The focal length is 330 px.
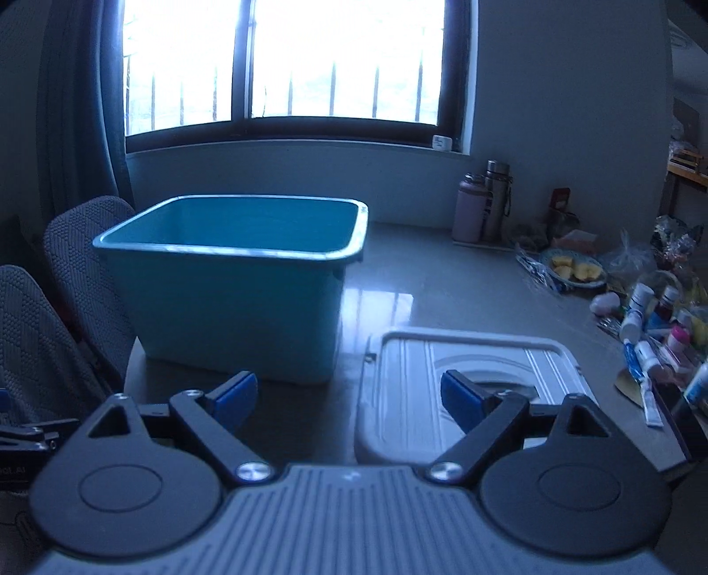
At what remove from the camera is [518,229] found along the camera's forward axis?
891 millimetres

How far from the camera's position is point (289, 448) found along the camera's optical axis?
0.978 ft

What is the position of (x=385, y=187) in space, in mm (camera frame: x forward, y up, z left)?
(927, 322, -94)

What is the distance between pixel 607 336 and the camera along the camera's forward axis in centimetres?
49.9

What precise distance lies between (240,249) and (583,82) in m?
1.10

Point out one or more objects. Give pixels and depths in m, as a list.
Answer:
- teal bin [230,282]: 0.296 m
- table [420,288]: 0.616 m
- white lid [414,383]: 0.375 m

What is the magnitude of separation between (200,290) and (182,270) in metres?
0.03

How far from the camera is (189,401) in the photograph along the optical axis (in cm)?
8.0

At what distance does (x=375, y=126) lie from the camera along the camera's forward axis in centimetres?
96.8

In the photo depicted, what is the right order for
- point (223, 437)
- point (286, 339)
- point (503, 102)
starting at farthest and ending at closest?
1. point (503, 102)
2. point (286, 339)
3. point (223, 437)

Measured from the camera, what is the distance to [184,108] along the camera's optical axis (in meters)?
0.94

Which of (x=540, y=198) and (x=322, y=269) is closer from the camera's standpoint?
(x=322, y=269)

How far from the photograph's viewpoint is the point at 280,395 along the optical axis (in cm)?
36.0

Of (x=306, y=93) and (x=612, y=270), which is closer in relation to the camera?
(x=612, y=270)

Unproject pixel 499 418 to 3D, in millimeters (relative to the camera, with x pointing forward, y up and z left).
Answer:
(74, -31, -37)

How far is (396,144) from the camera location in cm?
89.3

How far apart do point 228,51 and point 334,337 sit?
1.08 metres

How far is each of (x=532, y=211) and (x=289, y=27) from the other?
1.00 m
